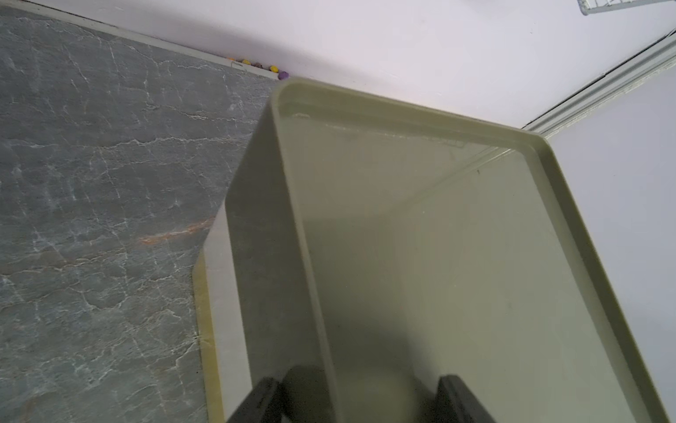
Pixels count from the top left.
### What depth does the camera see the point at (419, 358) at?
1) 10.1 cm 2) 19.8 cm
1

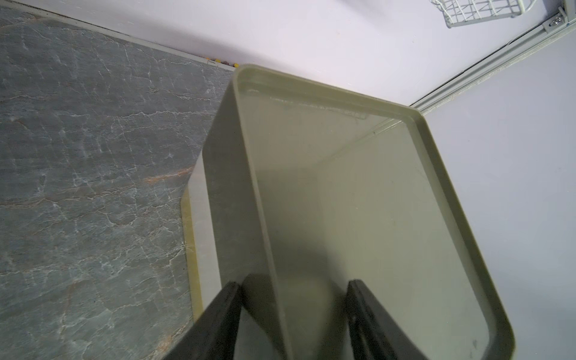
### What depth does the camera see the point at (368, 340) at?
1) 15.5 cm 2) 9.9 cm 3) 6.4 cm
3

